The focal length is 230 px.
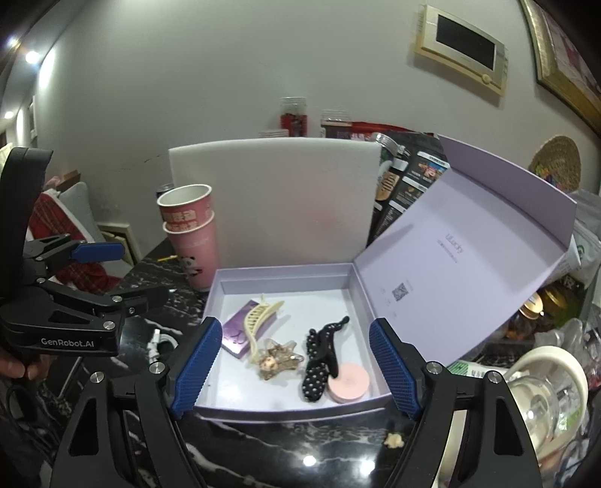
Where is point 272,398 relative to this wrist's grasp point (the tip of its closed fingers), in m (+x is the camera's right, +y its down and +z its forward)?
(-0.029, 0.136, 0.113)

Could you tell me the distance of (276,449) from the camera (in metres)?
0.189

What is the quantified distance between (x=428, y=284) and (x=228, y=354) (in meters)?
0.272

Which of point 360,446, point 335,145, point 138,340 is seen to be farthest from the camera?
point 138,340

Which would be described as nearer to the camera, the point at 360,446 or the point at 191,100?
the point at 360,446

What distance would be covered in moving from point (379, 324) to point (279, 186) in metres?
0.260

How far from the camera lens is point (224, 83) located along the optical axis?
443 millimetres

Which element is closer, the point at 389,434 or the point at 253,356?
the point at 389,434

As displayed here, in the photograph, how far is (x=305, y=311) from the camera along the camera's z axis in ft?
1.170

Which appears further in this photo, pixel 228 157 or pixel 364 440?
pixel 228 157

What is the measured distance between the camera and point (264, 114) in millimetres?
475

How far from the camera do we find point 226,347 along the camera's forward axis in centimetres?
28.8

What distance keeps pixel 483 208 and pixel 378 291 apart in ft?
0.577

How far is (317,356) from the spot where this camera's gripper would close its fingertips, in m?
0.150

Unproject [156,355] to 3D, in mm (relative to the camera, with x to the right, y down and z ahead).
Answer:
(-202, 142, 268)

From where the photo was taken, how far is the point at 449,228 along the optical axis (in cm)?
23.7

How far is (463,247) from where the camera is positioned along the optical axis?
0.207 metres

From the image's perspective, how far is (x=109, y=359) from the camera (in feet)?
0.842

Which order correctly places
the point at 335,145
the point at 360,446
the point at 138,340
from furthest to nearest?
the point at 138,340
the point at 335,145
the point at 360,446

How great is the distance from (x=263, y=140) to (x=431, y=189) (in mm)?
252

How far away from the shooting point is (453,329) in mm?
177

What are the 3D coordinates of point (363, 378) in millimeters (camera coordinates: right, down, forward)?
(79, 145, 239)

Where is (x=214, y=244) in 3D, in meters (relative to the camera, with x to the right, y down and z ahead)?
(-0.136, -0.020, 0.369)

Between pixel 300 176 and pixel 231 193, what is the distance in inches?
4.47

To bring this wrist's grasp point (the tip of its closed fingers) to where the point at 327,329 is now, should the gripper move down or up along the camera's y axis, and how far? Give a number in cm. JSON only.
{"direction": "down", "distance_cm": 5.6}

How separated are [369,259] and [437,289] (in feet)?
0.440

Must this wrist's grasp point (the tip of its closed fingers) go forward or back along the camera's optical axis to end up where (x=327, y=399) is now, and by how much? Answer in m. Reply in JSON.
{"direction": "forward", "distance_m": 0.110}
